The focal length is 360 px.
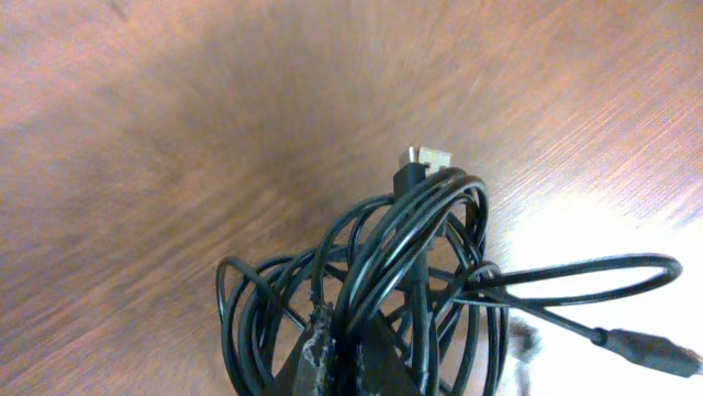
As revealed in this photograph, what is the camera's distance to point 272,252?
7.07 inches

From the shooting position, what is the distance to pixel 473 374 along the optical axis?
19.0cm

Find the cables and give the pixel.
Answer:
[417,253]

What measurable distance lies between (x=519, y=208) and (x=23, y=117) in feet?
0.866

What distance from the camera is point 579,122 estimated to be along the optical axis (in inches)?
9.22

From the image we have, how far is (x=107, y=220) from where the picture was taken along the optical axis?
0.167 metres

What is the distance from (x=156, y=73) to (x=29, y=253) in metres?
0.103

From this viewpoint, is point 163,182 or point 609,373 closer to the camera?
point 163,182

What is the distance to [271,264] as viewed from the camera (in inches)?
6.98

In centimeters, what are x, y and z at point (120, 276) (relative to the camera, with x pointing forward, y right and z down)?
(16.4, -10.7, 3.6)

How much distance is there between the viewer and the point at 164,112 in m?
0.181

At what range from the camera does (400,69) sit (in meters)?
0.214

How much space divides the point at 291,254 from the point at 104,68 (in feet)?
0.439

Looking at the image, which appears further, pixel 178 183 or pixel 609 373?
pixel 609 373

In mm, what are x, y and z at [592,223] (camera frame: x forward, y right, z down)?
(222, 151, 16)

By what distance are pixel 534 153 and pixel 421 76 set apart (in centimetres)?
8.6

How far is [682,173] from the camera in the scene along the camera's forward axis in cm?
24.5

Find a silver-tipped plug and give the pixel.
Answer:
[428, 156]

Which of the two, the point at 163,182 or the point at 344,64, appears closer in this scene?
the point at 163,182
